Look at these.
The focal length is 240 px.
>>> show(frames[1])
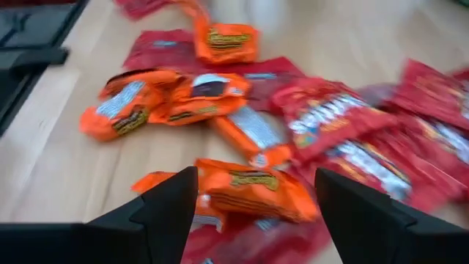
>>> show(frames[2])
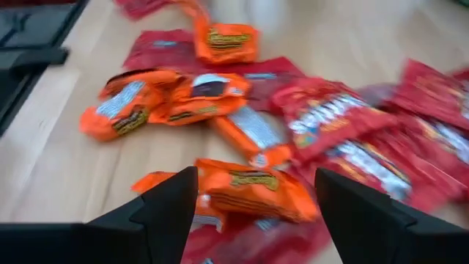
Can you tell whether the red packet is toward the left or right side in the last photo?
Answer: Right
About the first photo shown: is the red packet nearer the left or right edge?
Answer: Right
